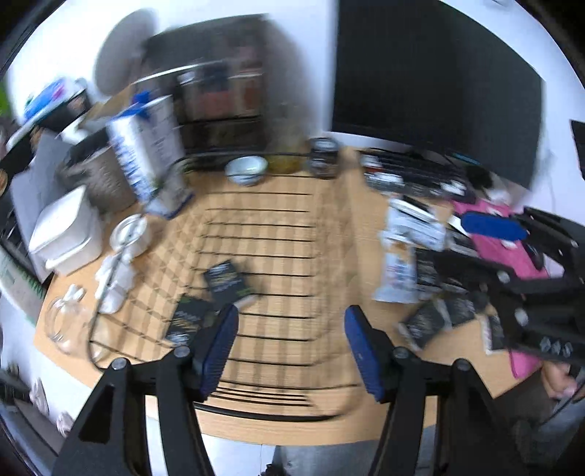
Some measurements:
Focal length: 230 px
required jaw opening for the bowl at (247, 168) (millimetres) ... 74
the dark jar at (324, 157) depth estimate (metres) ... 0.381
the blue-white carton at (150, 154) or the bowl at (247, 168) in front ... blue-white carton
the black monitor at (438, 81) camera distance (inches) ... 8.8
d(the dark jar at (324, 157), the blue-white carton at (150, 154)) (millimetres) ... 289
